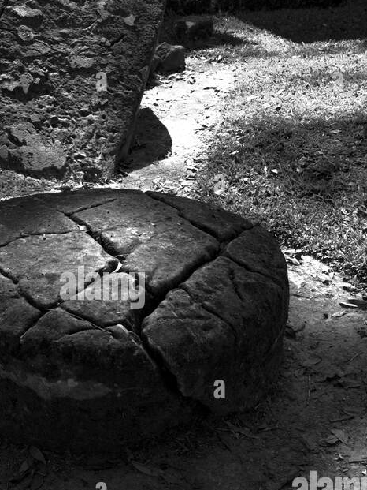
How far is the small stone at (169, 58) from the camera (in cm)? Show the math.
Opposite edges: (153, 59), (185, 59)
Actual size ≈ 25.7 cm
Size in the image = 185 − 153 = 32 px
Focal length ≈ 810 px
Distance from the camera = focal length × actual size / size in the image = 810 × 25.7 / 32 = 650.5 cm
